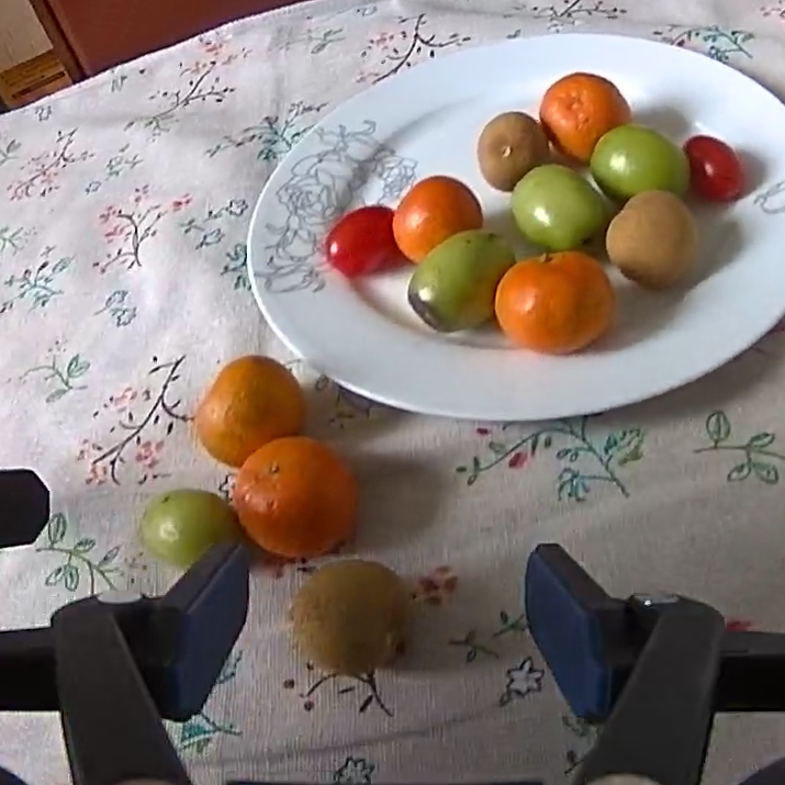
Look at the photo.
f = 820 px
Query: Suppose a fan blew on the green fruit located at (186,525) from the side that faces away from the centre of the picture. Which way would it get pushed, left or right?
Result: Right
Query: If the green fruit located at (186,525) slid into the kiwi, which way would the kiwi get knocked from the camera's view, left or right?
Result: Right
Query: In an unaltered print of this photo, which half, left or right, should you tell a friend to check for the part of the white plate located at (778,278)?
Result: Right
